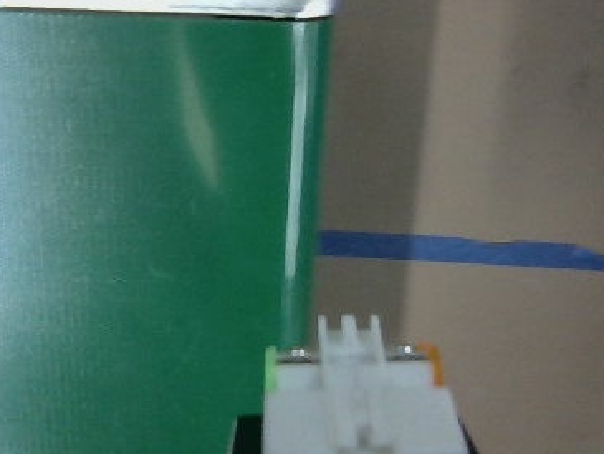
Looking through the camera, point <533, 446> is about 30.2cm away.
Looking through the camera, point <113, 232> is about 19.2cm away.
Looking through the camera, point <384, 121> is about 25.1cm away.
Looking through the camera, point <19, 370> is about 20.7cm away.
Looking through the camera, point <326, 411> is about 13.2cm away.
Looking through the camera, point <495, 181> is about 25.9cm away.
